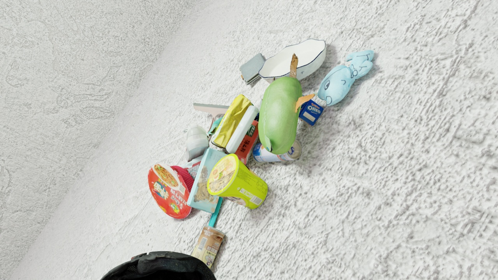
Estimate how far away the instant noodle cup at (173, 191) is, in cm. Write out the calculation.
Edge pixels: (170, 166), (170, 216)
True size parallel to the image plane ≈ 16.1 cm
Size in pixels = 216 − 166 = 50 px
Focal length ≈ 360 px
Depth = focal length × true size ÷ size in pixels = 360 × 16.1 ÷ 50 = 115.9 cm
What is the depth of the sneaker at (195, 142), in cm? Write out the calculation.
Edge pixels: (193, 124), (196, 158)
True size parallel to the image plane ≈ 10.8 cm
Size in pixels = √((196 − 193)² + (158 − 124)²) = 34 px
Depth = focal length × true size ÷ size in pixels = 360 × 10.8 ÷ 34 = 114.4 cm
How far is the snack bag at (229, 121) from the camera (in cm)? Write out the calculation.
Edge pixels: (246, 97), (215, 145)
True size parallel to the image plane ≈ 17.3 cm
Size in pixels = √((246 − 215)² + (145 − 97)²) = 57 px
Depth = focal length × true size ÷ size in pixels = 360 × 17.3 ÷ 57 = 109.3 cm
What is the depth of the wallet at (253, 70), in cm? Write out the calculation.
Edge pixels: (241, 77), (265, 60)
True size parallel to the image plane ≈ 10.8 cm
Size in pixels = √((265 − 241)² + (77 − 60)²) = 29 px
Depth = focal length × true size ÷ size in pixels = 360 × 10.8 ÷ 29 = 134.1 cm
